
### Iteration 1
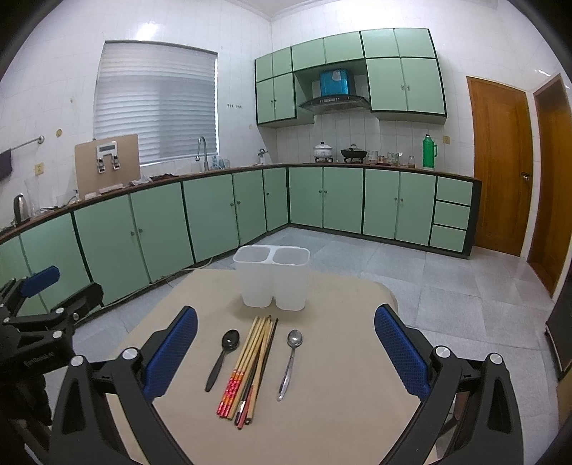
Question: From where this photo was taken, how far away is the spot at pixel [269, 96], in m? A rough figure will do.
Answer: roughly 2.4 meters

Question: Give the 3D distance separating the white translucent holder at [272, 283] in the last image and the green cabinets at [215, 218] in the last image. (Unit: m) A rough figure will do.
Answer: roughly 1.5 meters


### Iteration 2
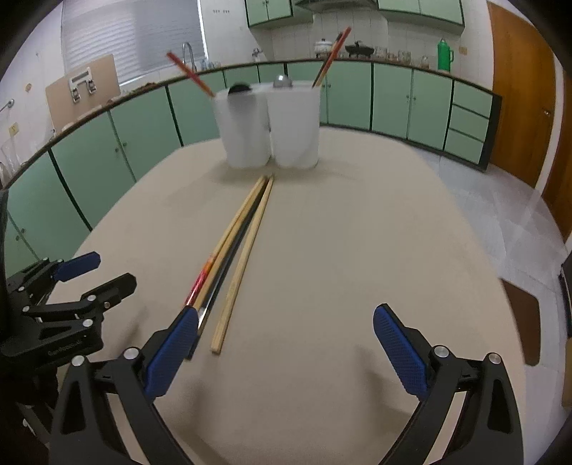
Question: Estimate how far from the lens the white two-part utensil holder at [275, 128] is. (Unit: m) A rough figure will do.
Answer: roughly 0.3 meters

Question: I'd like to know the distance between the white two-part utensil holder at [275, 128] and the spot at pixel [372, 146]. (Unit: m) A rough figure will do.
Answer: roughly 0.2 meters

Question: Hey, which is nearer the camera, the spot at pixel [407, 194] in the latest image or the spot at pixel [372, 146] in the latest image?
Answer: the spot at pixel [407, 194] in the latest image

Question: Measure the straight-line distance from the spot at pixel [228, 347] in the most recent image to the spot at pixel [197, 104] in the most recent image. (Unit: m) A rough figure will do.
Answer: roughly 1.7 meters


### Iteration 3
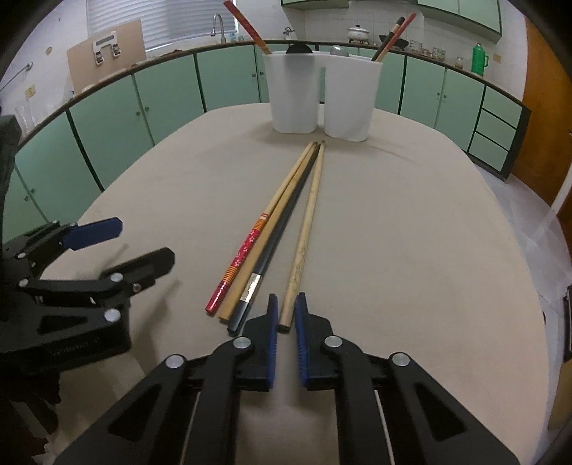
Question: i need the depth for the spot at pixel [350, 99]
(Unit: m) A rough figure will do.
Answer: roughly 0.2 meters

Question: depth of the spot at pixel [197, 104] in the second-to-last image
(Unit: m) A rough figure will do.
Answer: roughly 1.3 meters


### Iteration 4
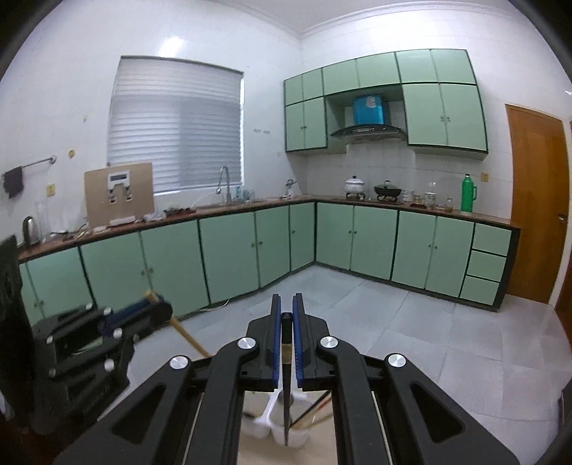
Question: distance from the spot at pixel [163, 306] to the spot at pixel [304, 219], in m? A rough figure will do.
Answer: roughly 2.3 meters

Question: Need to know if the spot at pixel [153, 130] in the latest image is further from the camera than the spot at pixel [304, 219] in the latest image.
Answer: no

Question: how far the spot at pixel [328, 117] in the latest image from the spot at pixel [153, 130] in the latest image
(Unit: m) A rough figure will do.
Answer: roughly 1.9 meters


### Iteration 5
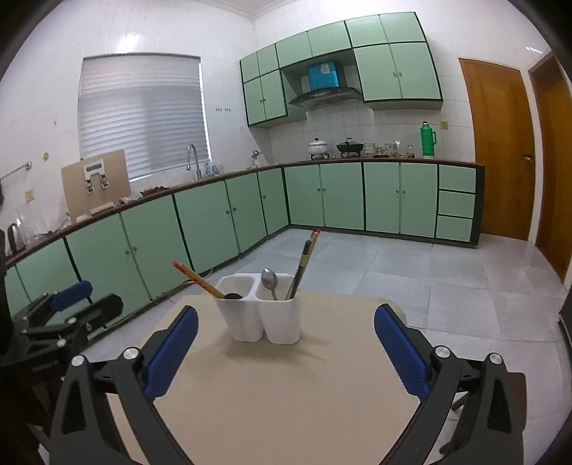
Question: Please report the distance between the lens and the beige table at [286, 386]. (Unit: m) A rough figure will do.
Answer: roughly 0.3 meters

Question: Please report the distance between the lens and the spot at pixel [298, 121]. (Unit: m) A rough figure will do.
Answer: roughly 2.7 meters

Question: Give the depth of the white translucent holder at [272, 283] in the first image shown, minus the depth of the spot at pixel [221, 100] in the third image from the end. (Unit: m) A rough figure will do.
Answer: -0.9 meters

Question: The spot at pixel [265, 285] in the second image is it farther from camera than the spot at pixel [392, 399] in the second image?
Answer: yes

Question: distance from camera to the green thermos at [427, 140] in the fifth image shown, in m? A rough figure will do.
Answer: roughly 1.5 meters

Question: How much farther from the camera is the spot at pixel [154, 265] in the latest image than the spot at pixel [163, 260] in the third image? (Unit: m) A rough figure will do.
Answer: 1.3 meters

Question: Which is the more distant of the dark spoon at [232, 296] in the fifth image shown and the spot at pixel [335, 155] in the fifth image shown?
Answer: the spot at pixel [335, 155] in the fifth image shown

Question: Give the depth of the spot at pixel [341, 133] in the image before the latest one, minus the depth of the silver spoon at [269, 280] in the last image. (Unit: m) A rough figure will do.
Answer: 1.7 meters

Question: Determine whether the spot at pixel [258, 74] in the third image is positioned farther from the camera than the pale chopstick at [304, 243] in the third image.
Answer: yes

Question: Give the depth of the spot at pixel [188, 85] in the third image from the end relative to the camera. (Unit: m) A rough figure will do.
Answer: roughly 1.1 meters

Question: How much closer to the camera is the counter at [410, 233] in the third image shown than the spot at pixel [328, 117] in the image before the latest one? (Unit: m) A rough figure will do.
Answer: 2.1 meters

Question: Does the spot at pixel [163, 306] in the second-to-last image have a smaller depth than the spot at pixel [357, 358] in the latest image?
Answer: yes

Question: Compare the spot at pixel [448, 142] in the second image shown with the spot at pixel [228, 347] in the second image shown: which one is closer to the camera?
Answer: the spot at pixel [228, 347] in the second image shown

